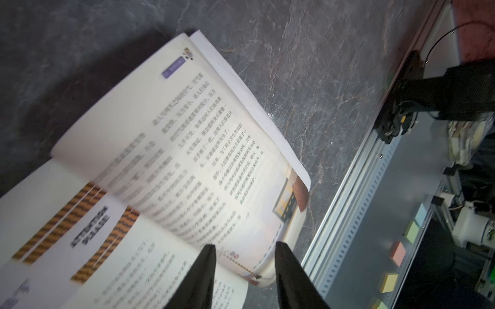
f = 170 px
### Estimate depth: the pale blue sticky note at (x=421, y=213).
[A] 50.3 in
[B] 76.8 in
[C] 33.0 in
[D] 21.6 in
[D]

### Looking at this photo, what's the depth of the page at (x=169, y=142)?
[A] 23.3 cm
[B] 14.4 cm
[B]

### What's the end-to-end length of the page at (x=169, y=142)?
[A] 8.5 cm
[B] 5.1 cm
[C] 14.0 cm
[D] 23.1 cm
[D]

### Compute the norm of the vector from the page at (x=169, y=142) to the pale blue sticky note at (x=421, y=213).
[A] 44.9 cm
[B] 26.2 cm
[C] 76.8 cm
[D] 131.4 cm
[C]

